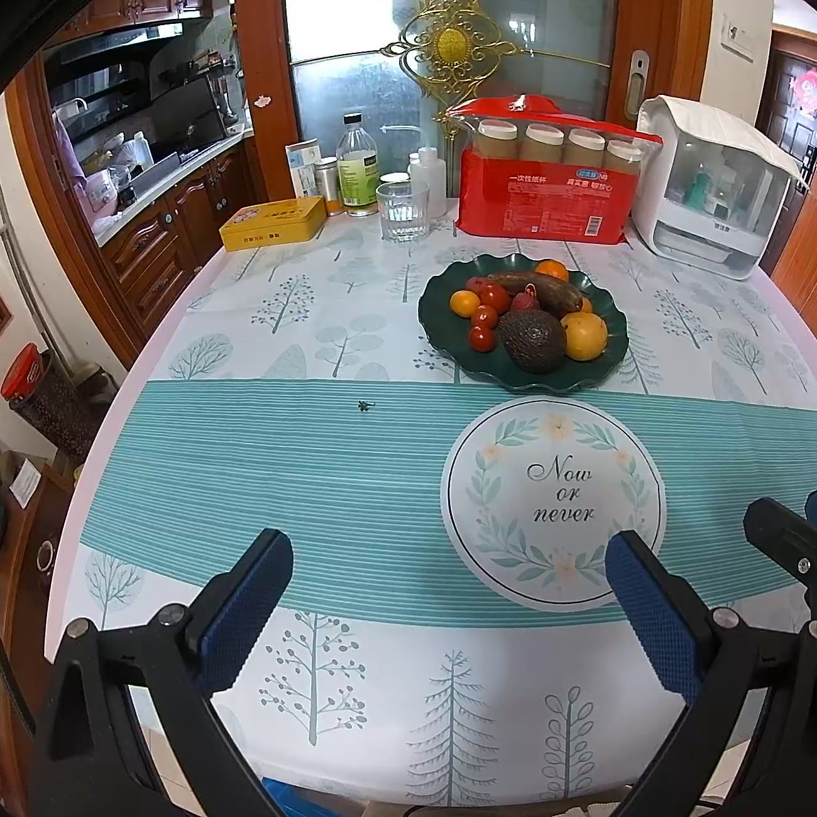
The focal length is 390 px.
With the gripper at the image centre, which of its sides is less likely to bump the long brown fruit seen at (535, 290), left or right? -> left
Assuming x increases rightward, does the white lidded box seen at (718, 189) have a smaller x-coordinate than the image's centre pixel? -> no
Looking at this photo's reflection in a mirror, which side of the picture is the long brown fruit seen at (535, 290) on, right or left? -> left
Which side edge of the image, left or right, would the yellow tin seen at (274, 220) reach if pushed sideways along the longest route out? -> right
